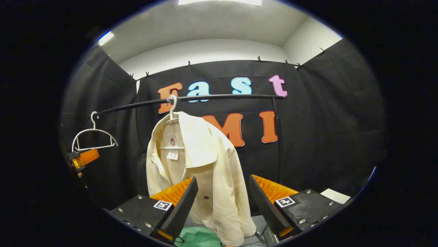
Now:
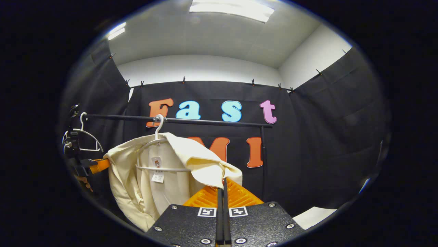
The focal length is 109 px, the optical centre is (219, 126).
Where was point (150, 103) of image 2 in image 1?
[158, 91]
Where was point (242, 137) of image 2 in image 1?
[255, 112]
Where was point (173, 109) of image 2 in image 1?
[183, 92]
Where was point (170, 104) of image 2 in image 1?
[179, 88]
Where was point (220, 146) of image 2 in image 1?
[234, 122]
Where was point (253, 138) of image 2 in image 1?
[266, 112]
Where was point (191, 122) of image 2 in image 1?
[202, 100]
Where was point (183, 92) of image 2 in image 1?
[190, 75]
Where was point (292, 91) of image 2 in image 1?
[299, 66]
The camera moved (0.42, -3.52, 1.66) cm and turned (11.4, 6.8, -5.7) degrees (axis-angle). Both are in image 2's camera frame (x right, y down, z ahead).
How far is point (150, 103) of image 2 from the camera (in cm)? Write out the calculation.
In image 1: (158, 91)
Lens distortion: too large to triangulate
Estimated depth ≈ 105.4 cm
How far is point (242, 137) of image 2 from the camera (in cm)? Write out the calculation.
In image 1: (255, 112)
Lens distortion: small
With the camera's turn undone = (255, 112) rotated by (-11.4, -6.8, 5.7) degrees = (241, 137)
Shift in x = 241 - 242 = -1 px, too small to triangulate
Estimated depth ≈ 96.9 cm
